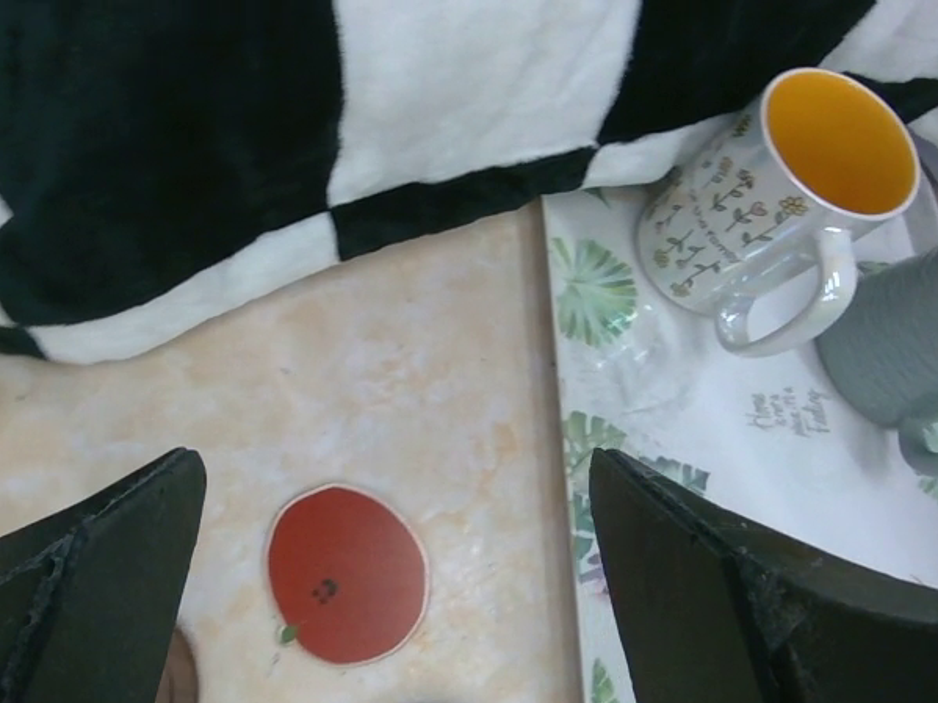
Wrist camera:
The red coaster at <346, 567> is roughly 7.7 cm across.
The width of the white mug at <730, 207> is 9.5 cm.
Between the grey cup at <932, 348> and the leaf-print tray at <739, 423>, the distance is 10.4 cm.
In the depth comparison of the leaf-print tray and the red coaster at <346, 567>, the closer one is the red coaster.
